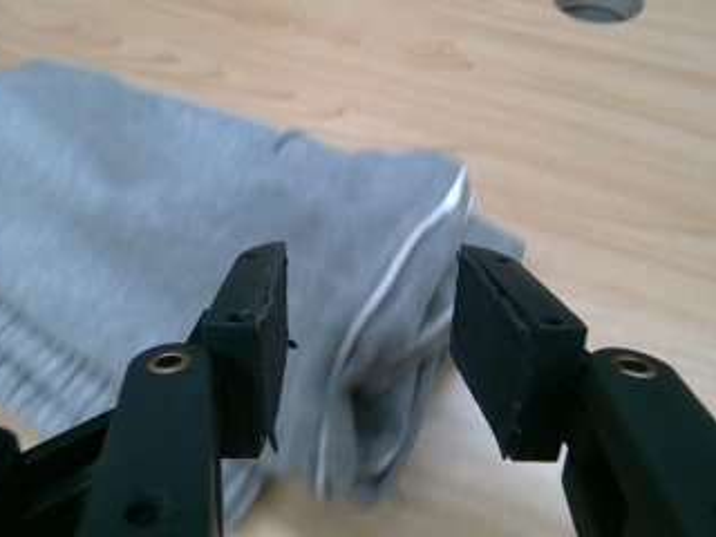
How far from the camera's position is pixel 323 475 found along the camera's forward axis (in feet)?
0.465

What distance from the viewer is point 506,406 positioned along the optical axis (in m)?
0.081

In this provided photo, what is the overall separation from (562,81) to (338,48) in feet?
0.411

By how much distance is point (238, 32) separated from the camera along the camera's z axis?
0.303m

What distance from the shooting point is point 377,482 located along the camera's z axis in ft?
0.512

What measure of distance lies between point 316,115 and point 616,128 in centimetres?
14.7

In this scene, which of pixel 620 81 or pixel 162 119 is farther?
pixel 620 81

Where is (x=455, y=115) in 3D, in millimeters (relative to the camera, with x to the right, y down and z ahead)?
(49, -78, 249)

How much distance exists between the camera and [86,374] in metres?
0.163

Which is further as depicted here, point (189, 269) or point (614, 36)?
point (614, 36)

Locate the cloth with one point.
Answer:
[139,202]

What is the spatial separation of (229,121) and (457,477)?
0.540 feet

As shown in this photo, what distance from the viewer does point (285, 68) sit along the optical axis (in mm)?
279

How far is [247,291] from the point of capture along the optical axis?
0.083 m

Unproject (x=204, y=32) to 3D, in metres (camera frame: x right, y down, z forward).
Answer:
(-0.098, -0.151, 0.305)

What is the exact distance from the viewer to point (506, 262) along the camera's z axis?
3.85 inches

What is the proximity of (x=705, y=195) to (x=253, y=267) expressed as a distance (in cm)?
20.8

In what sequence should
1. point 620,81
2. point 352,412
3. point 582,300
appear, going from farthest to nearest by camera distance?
point 620,81, point 582,300, point 352,412
